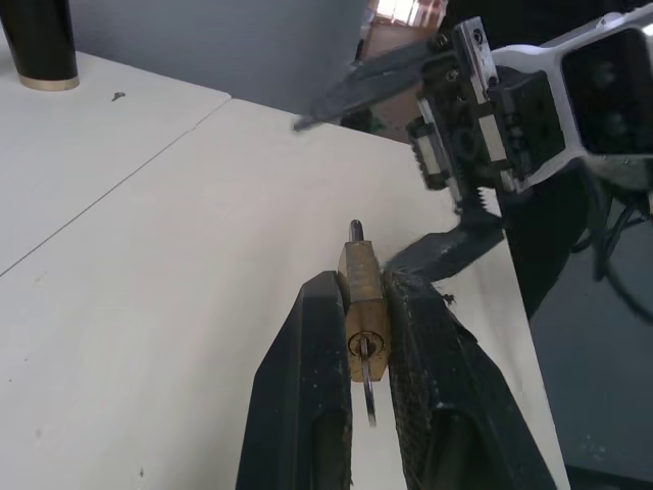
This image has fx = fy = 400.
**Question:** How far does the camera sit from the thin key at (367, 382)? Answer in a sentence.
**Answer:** It's roughly 9.1cm from the lens.

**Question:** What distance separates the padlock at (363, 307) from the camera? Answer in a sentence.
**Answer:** Its depth is about 8.7cm.

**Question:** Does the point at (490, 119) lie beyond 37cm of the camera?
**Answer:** no

